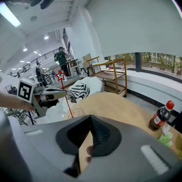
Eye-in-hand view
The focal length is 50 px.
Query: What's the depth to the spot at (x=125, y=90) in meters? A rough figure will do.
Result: 0.8m
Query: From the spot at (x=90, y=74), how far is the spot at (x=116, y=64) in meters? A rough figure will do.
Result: 0.8m
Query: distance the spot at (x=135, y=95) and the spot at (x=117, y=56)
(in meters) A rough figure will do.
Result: 1.0m
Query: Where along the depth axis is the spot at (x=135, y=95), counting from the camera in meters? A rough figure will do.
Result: 0.8m
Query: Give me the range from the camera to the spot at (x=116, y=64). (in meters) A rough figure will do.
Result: 1.3m
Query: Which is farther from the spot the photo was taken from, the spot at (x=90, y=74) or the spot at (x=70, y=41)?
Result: the spot at (x=70, y=41)
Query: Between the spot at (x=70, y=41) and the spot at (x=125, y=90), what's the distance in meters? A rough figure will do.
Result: 3.6m
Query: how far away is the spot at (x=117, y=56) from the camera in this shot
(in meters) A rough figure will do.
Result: 1.1m
